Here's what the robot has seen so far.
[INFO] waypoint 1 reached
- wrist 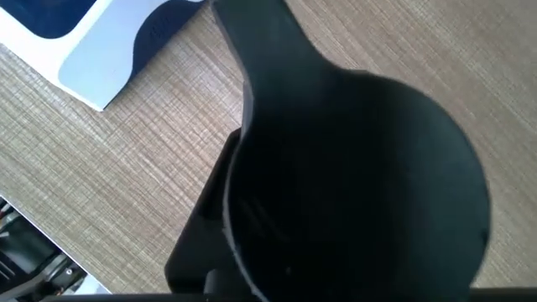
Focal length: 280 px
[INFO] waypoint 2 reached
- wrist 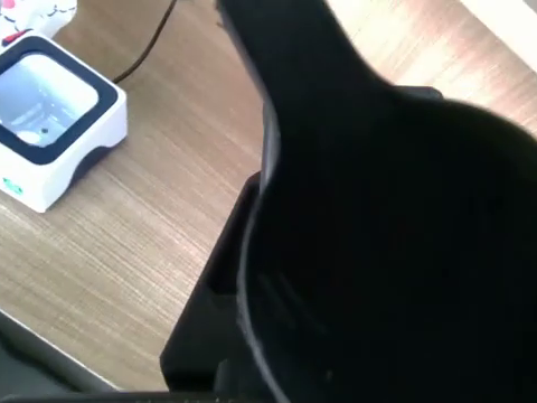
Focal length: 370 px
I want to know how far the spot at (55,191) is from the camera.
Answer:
0.31 m
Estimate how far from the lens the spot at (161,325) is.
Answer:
0.31 m
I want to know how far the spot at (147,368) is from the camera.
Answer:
0.30 m
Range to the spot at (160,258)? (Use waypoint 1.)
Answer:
0.16 m
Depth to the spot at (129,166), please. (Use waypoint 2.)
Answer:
0.35 m
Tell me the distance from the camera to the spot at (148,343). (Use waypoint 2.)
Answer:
0.30 m
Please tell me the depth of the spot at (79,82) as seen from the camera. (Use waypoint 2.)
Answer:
0.31 m
